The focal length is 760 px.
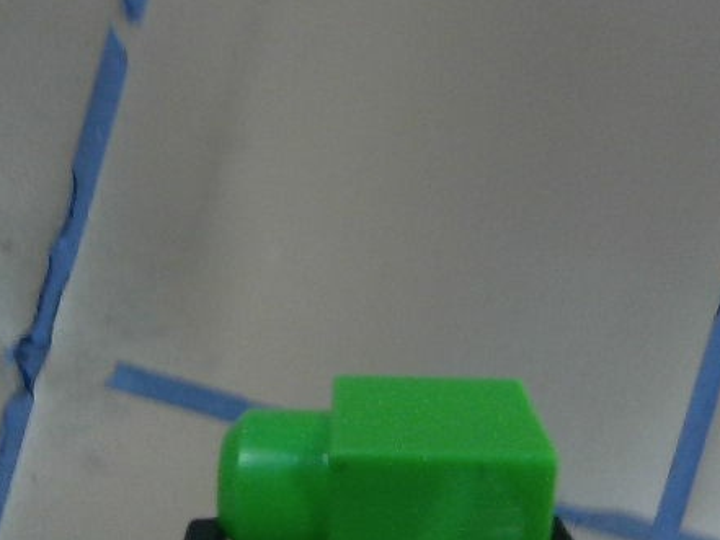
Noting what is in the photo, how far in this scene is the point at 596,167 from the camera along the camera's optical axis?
28.3 cm

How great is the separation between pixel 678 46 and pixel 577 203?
2.68 inches

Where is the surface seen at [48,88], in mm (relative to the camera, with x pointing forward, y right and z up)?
(265, -111, 65)

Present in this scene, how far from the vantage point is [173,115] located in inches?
10.61

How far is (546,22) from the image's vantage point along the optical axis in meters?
0.280

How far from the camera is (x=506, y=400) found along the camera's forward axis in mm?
146

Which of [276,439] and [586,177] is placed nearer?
[276,439]

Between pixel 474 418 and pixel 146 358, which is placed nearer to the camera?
pixel 474 418

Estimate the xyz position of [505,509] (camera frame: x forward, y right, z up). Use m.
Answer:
(0.128, 0.024, -0.040)

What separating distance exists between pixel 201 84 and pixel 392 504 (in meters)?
0.188

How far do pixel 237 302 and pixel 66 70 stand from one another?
0.102 m

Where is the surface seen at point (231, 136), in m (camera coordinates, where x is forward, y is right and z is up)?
(0.271, -0.046, 0.048)

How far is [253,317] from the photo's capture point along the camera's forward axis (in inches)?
10.76

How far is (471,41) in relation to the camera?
278 mm

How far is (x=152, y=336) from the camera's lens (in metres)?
0.270

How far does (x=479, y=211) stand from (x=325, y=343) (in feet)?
0.242

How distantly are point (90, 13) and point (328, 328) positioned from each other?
141 millimetres

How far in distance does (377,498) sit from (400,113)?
17.7 cm

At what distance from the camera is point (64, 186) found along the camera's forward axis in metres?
0.267

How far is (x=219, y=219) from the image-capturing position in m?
0.272

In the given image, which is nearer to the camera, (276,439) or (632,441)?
(276,439)
